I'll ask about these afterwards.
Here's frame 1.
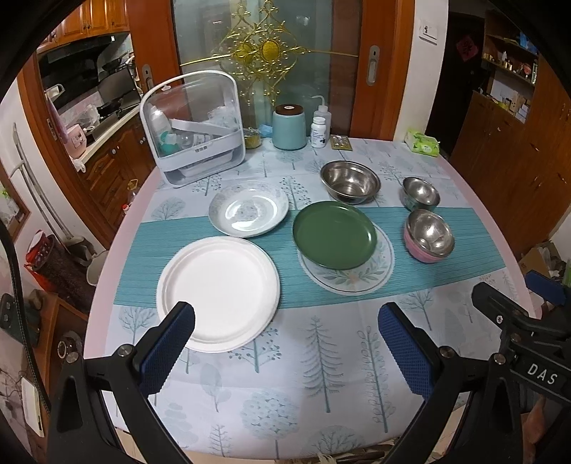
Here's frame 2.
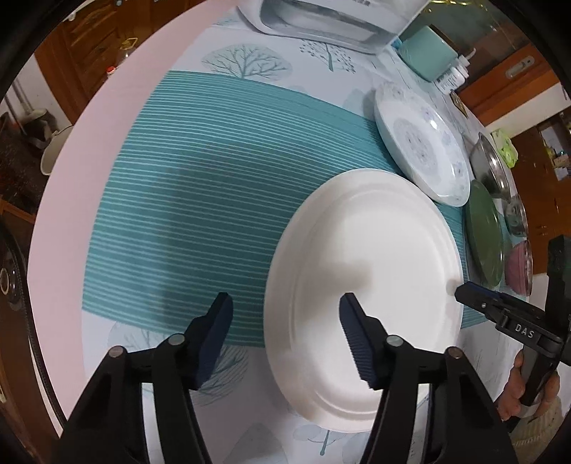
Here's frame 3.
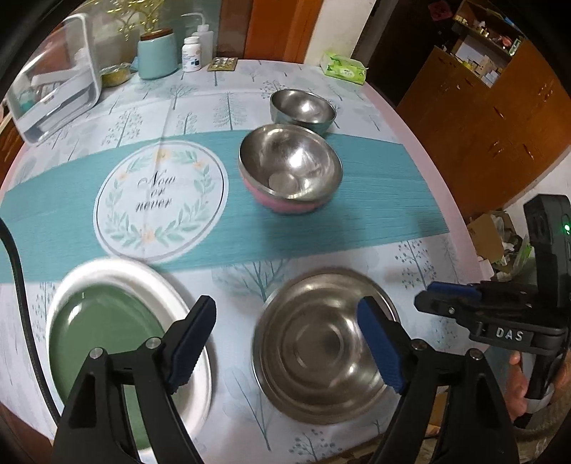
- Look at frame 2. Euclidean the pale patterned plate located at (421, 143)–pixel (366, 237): 185 mm
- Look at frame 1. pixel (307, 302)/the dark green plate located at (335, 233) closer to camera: pixel (307, 302)
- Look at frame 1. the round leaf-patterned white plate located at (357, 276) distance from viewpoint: 389 mm
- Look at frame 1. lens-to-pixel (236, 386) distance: 275 mm
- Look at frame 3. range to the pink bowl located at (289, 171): 265 mm
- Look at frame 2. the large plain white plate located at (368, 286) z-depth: 162 mm
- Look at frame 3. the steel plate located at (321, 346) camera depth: 217 mm
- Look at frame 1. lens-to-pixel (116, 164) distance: 1180 mm
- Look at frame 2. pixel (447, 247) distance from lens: 189 mm
